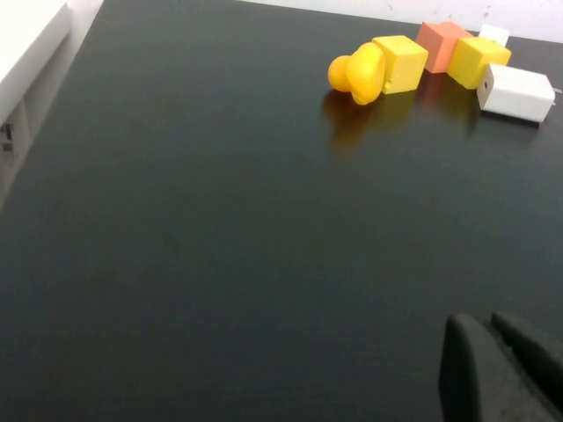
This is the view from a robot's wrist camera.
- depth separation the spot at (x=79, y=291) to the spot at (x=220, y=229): 4.9 centimetres
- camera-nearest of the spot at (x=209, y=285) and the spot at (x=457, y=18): the spot at (x=209, y=285)
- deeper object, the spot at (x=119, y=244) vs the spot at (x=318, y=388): the spot at (x=119, y=244)
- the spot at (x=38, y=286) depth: 26.5 centimetres
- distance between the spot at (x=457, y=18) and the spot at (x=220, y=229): 48.8 centimetres
